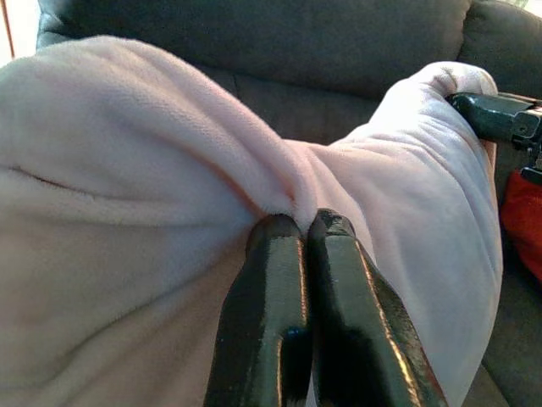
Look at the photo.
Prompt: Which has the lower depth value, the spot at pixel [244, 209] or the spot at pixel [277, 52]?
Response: the spot at pixel [244, 209]

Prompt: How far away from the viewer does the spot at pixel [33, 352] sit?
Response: 8.5 cm

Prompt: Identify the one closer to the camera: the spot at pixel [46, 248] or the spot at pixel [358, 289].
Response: the spot at pixel [358, 289]

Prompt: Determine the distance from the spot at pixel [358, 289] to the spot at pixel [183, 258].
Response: 5.1 cm

